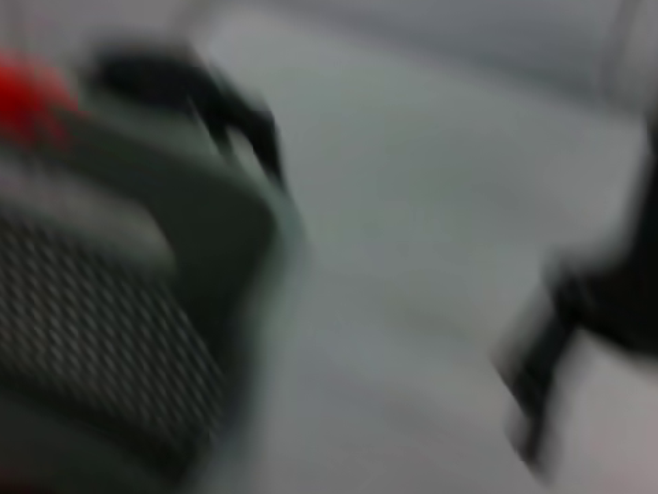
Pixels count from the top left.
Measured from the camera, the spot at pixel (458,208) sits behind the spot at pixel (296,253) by 354mm.
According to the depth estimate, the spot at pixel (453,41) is 811mm from the camera.
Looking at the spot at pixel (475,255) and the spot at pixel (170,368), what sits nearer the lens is the spot at pixel (170,368).
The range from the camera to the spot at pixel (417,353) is 518mm.
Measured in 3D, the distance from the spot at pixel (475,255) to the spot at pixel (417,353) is 110mm.
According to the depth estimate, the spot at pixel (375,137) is 687mm from the camera.
